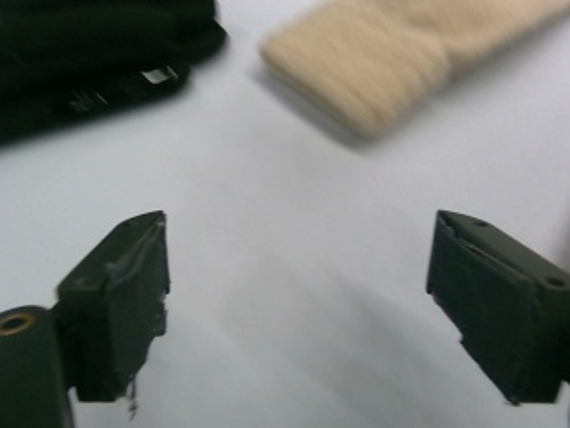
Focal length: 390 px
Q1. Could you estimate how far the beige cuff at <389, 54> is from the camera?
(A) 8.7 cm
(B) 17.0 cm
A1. (B) 17.0 cm

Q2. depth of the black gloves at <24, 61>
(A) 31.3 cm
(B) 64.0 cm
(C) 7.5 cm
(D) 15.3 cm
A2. (D) 15.3 cm

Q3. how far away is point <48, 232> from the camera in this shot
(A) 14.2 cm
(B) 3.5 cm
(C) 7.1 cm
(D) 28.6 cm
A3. (A) 14.2 cm

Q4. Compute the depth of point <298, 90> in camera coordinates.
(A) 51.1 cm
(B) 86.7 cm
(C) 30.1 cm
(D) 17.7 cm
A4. (D) 17.7 cm

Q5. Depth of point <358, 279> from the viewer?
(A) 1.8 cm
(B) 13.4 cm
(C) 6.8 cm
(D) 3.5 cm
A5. (B) 13.4 cm

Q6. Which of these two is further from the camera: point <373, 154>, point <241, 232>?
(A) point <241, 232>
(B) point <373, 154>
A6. (B) point <373, 154>

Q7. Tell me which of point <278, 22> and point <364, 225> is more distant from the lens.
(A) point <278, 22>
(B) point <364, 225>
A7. (A) point <278, 22>

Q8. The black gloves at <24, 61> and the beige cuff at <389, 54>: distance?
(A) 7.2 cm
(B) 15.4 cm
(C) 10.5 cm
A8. (B) 15.4 cm

